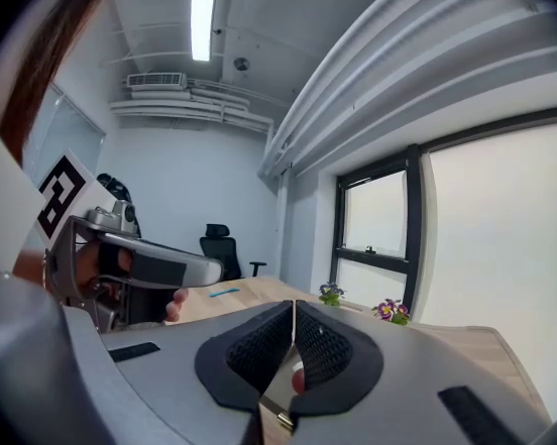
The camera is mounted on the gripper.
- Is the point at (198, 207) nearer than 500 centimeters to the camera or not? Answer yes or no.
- yes
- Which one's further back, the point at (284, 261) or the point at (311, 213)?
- The point at (284, 261) is further.
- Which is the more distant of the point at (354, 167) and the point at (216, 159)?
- The point at (216, 159) is more distant.
